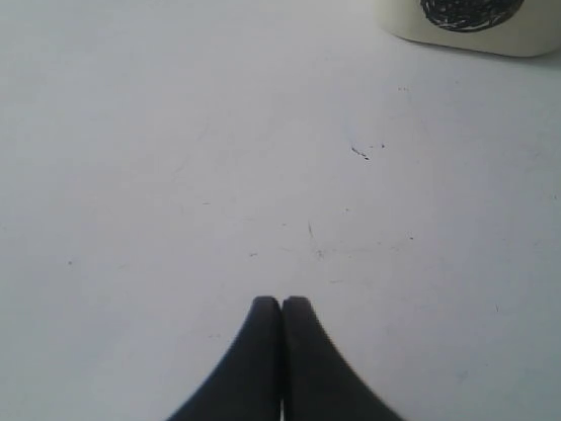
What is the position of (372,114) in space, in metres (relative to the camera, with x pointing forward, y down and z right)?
(0.339, -0.065, 0.062)

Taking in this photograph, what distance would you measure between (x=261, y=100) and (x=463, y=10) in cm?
15.7

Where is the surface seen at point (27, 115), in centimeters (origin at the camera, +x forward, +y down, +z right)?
(33.0, -6.3, -16.8)

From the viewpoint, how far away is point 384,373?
0.718 ft

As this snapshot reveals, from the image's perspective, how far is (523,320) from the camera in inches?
9.39

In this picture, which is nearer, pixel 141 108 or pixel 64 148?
pixel 64 148

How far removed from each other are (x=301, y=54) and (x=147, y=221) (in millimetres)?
194

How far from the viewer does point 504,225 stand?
277 mm

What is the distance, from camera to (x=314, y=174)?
0.299 m

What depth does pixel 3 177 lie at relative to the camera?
292 millimetres

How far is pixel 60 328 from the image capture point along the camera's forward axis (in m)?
0.229

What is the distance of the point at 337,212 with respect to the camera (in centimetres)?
28.0

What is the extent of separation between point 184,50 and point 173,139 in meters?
0.108

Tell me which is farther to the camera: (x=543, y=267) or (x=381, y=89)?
(x=381, y=89)

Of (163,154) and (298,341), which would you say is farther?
(163,154)

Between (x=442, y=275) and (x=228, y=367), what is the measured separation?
0.627ft

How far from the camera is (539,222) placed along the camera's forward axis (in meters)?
0.279

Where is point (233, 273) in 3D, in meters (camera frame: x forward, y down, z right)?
(0.250, 0.032, -0.024)

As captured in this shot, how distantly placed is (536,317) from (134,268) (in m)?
0.196

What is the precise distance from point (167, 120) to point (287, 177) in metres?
0.095

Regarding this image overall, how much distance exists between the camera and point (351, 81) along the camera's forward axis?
14.37 inches

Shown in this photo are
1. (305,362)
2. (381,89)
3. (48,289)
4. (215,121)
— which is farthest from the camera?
(381,89)

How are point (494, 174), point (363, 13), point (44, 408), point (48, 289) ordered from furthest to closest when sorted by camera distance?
point (363, 13) → point (494, 174) → point (48, 289) → point (44, 408)
